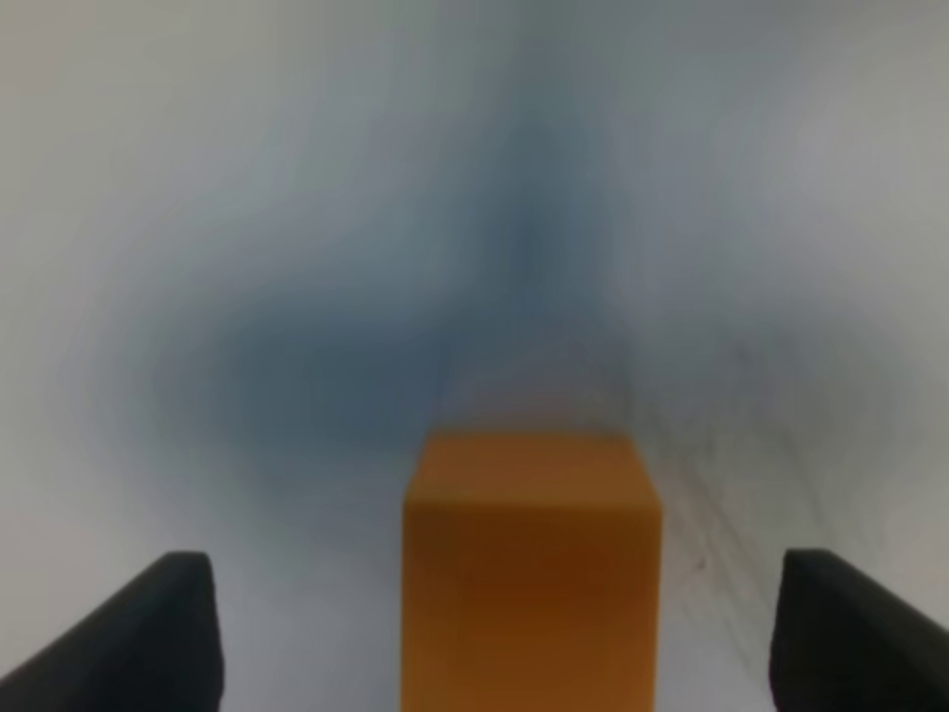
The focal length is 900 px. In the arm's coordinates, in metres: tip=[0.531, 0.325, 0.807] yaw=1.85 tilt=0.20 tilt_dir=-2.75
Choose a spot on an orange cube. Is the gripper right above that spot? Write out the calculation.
Orange cube: at (531, 530)
Going straight down, the gripper lands at: (506, 536)
Offset right in the picture ≈ 0.004 m
Offset up in the picture ≈ 0.001 m
Picture right, in the arm's axes = (cos(yaw), sin(yaw)) = (cos(1.85), sin(1.85)) = (-0.276, 0.961)
Picture up, in the arm's axes = (-sin(yaw), cos(yaw)) = (-0.961, -0.276)
Move = offset right · picture right + offset up · picture up = 0.004 · (-0.276, 0.961) + 0.001 · (-0.961, -0.276) = (-0.002, 0.004) m
Goal = tip + move = (0.531, 0.325) + (-0.002, 0.004) = (0.529, 0.329) m
Length of the move = √((-0.002)² + 0.004²) = 0.004 m
Lined up (within 0.02 m)? 0.004 < 0.02, so yes
